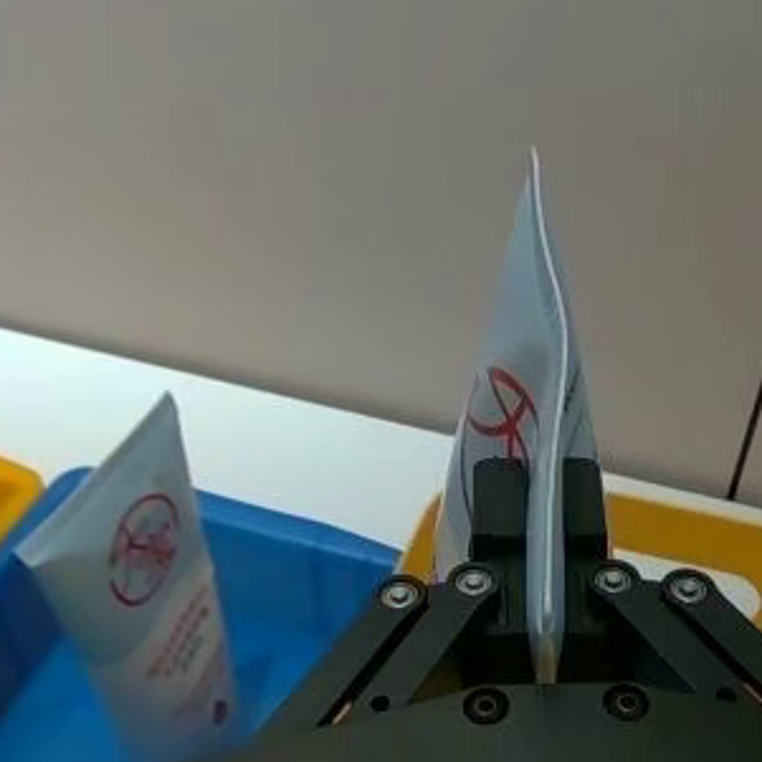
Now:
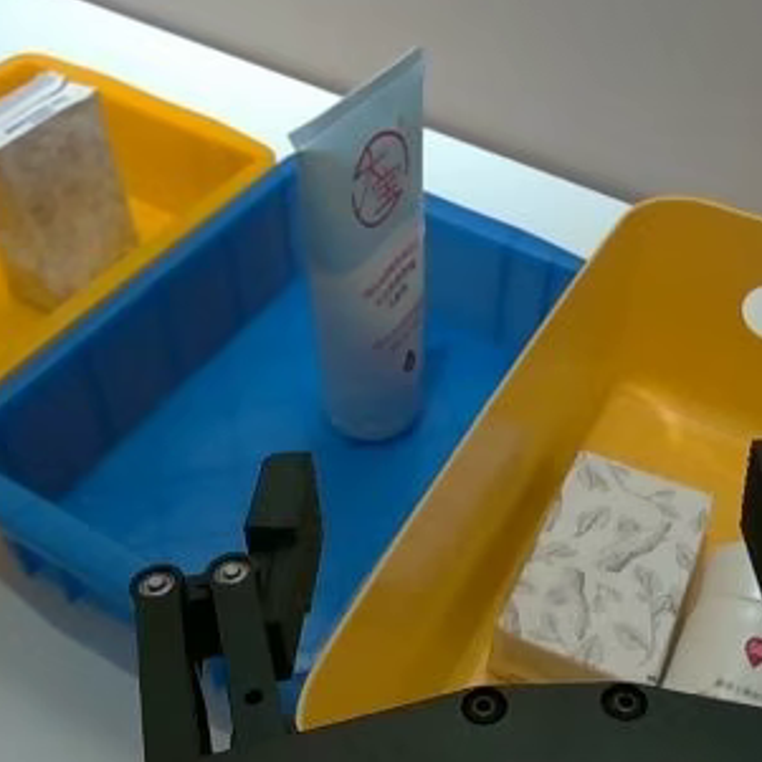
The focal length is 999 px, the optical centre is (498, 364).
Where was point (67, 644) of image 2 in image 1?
out of view
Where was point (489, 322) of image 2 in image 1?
[309, 616]
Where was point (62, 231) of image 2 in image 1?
out of view
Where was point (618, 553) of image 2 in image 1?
out of view
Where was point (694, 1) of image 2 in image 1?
[469, 242]
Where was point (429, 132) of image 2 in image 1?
[220, 387]
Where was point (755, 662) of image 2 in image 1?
out of view
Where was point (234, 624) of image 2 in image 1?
on the gripper
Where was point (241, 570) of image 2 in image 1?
on the gripper
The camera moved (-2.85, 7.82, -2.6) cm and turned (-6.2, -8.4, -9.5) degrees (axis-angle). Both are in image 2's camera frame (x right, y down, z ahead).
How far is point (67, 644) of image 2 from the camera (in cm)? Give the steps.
In image 1: out of view, so can't triangulate
Estimated depth ~ 38.9 cm
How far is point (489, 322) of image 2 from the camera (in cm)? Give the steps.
In image 1: (309, 616)
Lens distortion: small
Without the rotation = (309, 616) rotated by (6.2, 8.4, 9.5) degrees = (431, 479)
Parallax in y = 479 - 322 = 157 px
Pixels from centre = 479 - 364 = 115 px
Depth = (focal length * move down - pixels from centre * move ahead) / parallax = (999 * 7.82 - 115 * (-2.6)) / 157 = (7812.18 - (-299)) / 157 = 8111.18 / 157 = 51.7 cm
